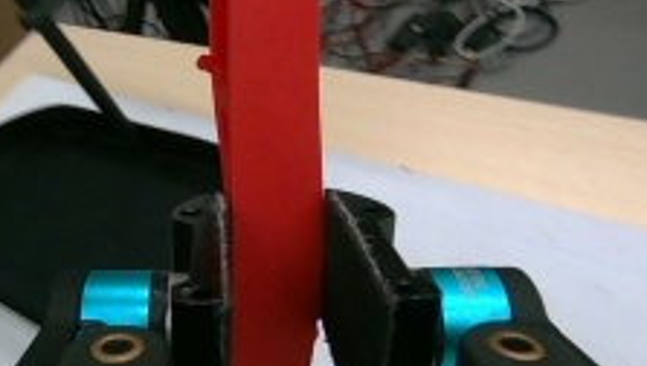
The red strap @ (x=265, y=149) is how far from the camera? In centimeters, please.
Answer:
9.6 cm.
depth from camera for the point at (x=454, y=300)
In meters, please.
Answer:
Its depth is about 0.082 m.
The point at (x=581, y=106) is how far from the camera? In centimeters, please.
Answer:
About 119.7 cm.
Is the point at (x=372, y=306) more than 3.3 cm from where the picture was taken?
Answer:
yes
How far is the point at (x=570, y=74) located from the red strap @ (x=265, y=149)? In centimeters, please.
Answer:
Best guess: 125.2 cm.
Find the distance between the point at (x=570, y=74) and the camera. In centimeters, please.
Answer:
The depth is 125.1 cm.
